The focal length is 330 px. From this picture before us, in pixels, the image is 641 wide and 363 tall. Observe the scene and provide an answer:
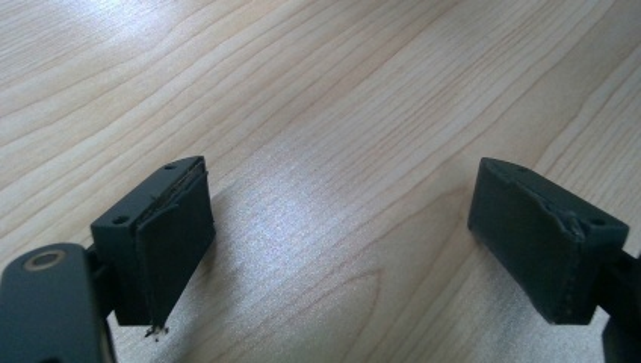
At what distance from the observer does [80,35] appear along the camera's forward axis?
0.437 feet

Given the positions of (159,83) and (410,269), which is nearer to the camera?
(410,269)

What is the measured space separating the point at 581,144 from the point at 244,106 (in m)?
0.122

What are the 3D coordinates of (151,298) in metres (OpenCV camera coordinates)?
(-0.034, 0.023, 0.065)

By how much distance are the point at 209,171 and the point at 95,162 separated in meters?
0.039

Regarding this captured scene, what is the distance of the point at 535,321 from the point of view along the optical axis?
0.092 metres

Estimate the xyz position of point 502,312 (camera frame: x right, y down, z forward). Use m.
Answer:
(0.052, 0.037, 0.093)

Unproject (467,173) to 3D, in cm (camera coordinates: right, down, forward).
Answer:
(5.0, -0.3, 11.1)

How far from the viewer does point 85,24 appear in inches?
5.35

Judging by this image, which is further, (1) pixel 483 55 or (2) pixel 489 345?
(1) pixel 483 55

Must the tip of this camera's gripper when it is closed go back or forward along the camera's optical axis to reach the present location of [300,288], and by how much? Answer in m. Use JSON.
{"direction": "back", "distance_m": 0.017}

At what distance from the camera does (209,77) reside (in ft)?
0.411

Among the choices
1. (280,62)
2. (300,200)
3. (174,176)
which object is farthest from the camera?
(280,62)

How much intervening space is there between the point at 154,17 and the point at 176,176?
0.325 feet

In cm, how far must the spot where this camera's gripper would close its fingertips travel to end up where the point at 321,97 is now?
3.6

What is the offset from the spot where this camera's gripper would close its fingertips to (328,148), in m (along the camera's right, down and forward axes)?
(-0.007, -0.013, 0.002)

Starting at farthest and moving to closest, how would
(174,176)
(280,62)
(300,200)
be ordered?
1. (280,62)
2. (300,200)
3. (174,176)

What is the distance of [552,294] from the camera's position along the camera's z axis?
67 mm

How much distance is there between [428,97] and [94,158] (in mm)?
120

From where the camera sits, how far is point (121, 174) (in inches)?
4.24

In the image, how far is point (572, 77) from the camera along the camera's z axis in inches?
5.10

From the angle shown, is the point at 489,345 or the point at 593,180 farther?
the point at 593,180

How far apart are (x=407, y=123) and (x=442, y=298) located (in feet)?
0.197

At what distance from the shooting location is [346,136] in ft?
0.379

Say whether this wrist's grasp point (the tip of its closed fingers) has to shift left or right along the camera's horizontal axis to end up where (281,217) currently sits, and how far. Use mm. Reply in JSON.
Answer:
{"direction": "left", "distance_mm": 22}

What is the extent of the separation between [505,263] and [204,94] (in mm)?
111

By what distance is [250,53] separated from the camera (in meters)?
0.131
